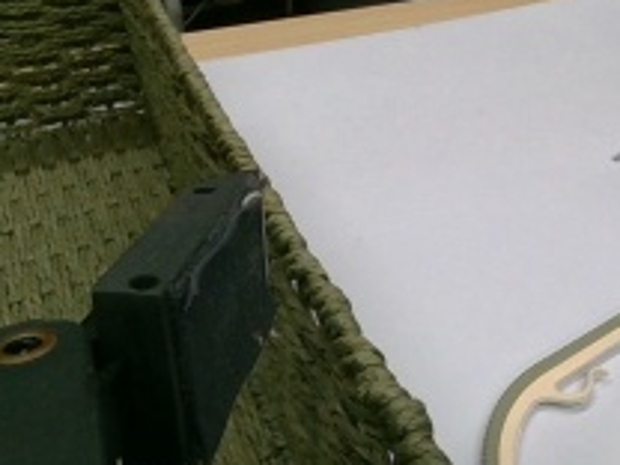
closer to viewer the point at column 10, row 272 vs the point at column 302, row 177:
the point at column 10, row 272
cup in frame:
false
